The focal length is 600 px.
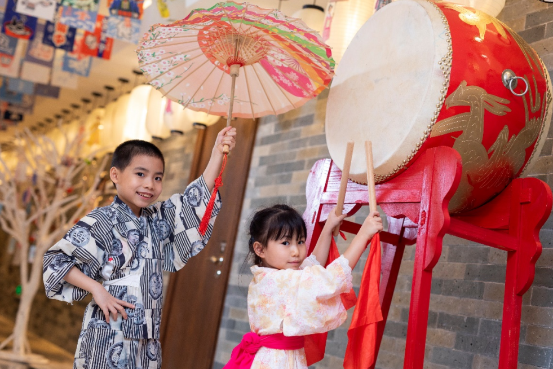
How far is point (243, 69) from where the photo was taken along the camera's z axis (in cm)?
203

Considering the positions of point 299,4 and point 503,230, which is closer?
point 503,230

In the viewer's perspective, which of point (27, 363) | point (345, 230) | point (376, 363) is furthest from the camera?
point (27, 363)

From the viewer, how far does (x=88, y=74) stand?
4895 millimetres

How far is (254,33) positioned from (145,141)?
1.62 feet

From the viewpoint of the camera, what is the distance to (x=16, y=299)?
31.1 feet

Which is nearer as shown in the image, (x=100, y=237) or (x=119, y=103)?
(x=100, y=237)

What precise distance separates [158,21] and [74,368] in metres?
3.06

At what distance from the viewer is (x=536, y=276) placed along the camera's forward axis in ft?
6.81

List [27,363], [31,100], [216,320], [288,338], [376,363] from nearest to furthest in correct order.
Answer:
[288,338]
[376,363]
[216,320]
[27,363]
[31,100]

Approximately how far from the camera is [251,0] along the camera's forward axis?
408cm

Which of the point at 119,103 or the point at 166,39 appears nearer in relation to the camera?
the point at 166,39

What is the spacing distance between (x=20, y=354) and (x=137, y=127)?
85.9 inches

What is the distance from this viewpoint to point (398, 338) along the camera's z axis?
2.59 meters

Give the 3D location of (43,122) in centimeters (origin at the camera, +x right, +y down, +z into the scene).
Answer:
(-350, -94, 911)

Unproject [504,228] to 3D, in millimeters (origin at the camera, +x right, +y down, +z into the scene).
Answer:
(676, 131, 1775)

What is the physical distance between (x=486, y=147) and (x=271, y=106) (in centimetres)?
77

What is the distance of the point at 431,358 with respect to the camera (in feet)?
7.84

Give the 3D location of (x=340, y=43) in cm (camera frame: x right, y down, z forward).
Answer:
(30, -66, 284)

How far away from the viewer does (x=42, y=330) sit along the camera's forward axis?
765 cm

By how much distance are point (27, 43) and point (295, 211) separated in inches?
156

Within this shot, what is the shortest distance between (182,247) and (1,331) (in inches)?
253

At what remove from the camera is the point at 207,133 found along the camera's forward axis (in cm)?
472
